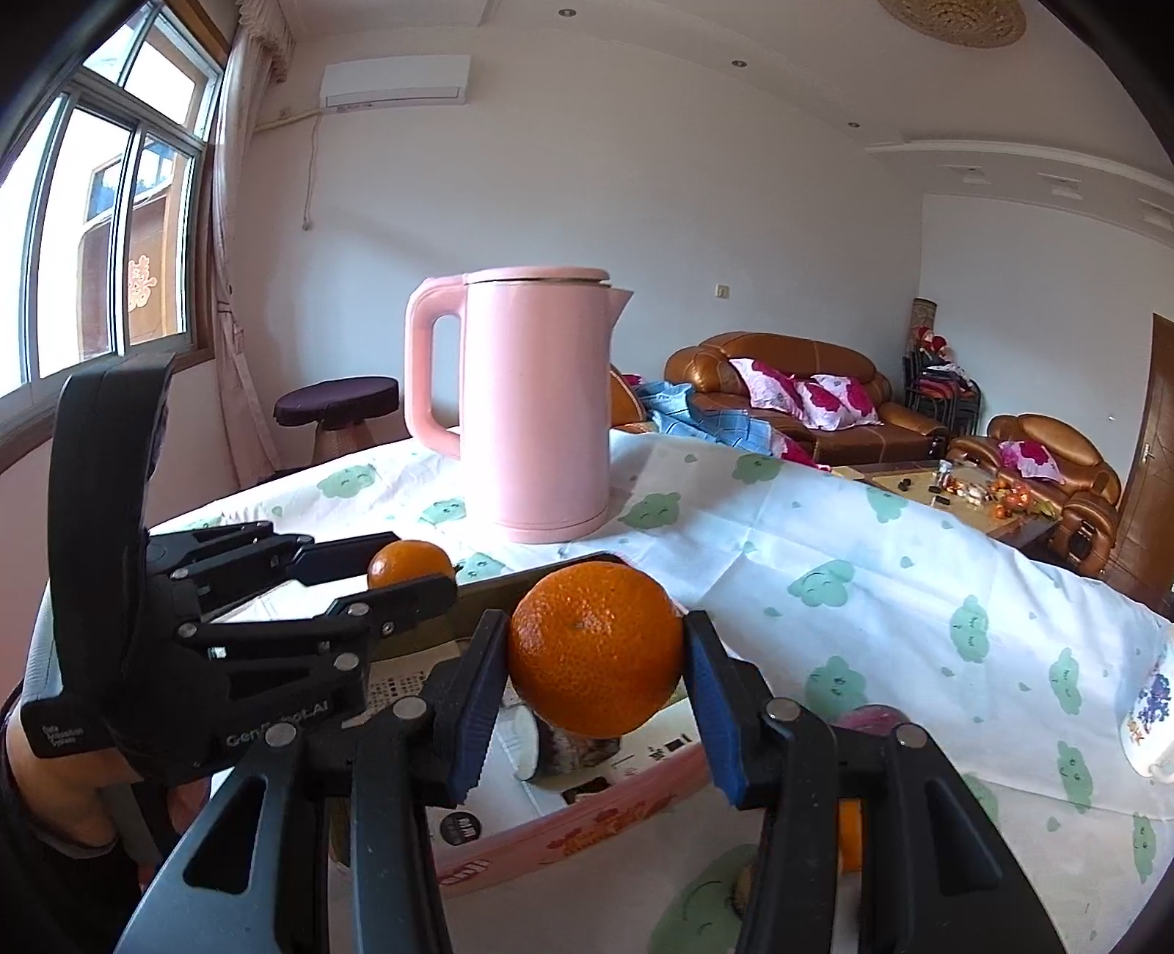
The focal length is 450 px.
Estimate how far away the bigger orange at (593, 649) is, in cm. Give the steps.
Physical span ≈ 4.3 cm
Endpoints: (508, 649), (682, 649)
Apparent span = 682 - 508 = 174 px
Depth = focal length * physical span / apparent span = 450 * 4.3 / 174 = 11.1 cm
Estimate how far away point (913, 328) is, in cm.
331.8
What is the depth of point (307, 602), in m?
0.281
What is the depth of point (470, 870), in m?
0.120
